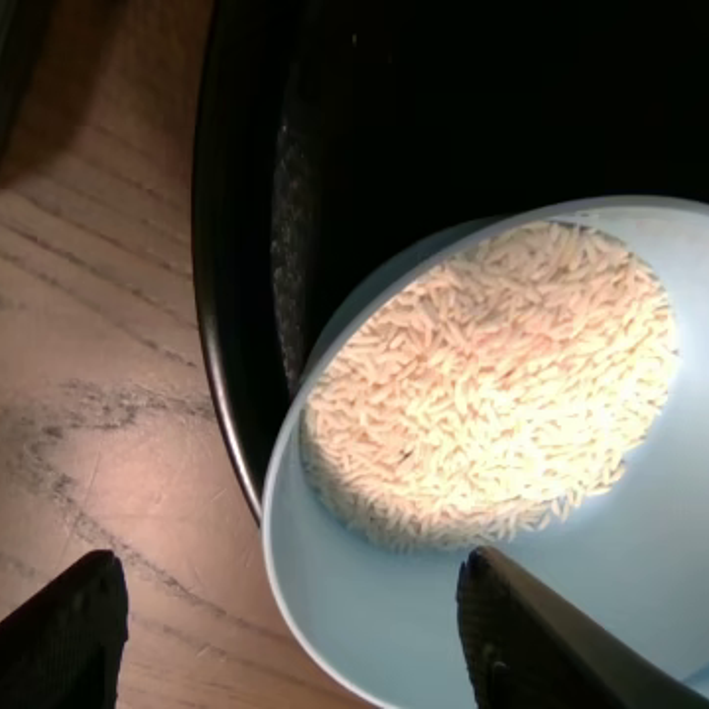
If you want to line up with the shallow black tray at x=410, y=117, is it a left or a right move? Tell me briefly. Right, judging by the image.
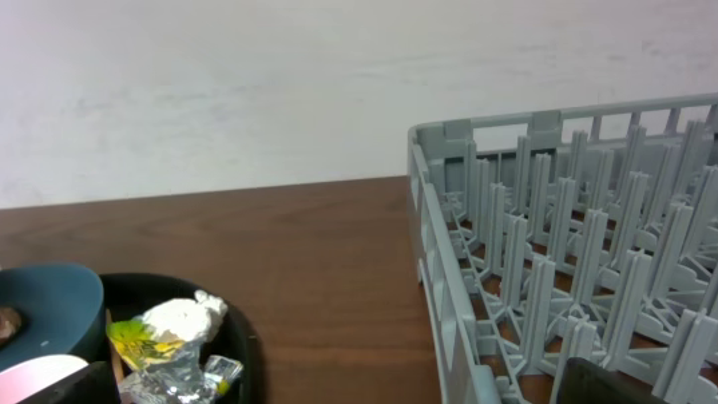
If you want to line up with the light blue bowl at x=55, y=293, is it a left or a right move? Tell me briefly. Left, judging by the image.
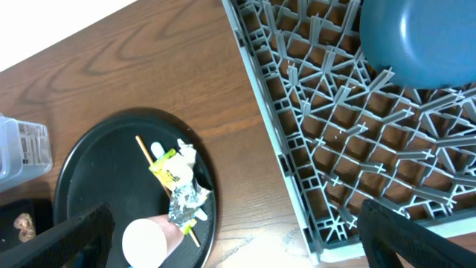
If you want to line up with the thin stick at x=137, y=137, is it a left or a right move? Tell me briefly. Left, judging by the image.
